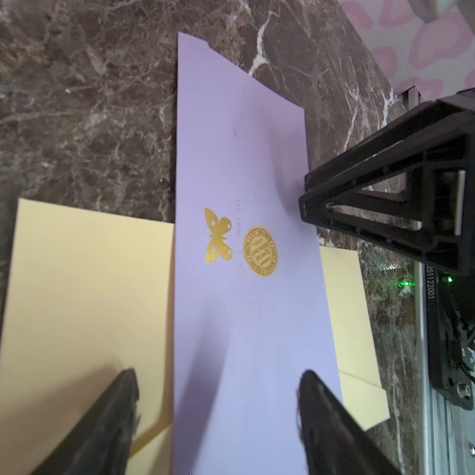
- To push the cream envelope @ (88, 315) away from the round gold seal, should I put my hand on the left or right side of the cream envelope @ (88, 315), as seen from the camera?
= right
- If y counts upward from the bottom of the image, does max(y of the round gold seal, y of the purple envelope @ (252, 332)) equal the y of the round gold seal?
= yes
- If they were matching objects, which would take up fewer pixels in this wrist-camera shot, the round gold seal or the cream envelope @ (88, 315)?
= the round gold seal
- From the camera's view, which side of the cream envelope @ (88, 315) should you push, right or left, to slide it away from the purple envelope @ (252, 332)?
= right
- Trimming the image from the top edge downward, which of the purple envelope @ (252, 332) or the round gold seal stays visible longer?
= the purple envelope
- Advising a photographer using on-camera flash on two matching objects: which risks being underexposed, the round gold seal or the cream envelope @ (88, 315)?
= the round gold seal
